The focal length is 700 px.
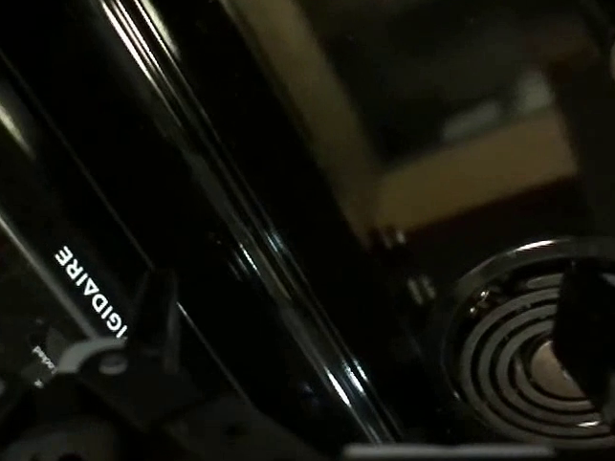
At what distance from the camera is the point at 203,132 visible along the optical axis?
436 mm

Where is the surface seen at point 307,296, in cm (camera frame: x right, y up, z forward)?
(-0.1, -4.6, 49.1)

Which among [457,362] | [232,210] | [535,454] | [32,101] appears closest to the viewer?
[535,454]

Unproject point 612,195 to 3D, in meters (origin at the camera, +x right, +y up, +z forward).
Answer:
(0.175, 0.020, 0.424)

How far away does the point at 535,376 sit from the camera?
48.6 centimetres

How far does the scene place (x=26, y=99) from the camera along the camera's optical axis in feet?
1.06

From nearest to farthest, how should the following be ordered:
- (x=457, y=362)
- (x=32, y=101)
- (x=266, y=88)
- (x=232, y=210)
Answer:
(x=32, y=101) → (x=266, y=88) → (x=232, y=210) → (x=457, y=362)

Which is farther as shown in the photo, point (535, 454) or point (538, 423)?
point (538, 423)

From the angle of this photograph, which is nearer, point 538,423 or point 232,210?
point 232,210

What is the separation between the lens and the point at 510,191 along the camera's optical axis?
43.4 centimetres

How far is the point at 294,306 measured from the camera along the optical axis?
487 mm

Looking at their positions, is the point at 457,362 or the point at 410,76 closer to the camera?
the point at 410,76

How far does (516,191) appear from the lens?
433mm

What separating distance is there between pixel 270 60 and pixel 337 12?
48 millimetres

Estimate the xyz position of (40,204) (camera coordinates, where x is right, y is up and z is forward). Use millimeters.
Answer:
(-115, 11, 292)

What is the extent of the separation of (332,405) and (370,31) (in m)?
0.27

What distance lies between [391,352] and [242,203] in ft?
0.51

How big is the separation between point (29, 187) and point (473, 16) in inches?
9.70

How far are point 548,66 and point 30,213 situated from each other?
27.9 cm

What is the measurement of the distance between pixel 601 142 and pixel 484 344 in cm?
15.1

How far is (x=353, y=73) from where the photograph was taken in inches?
16.14

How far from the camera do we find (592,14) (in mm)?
375

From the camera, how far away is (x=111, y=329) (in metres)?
0.31
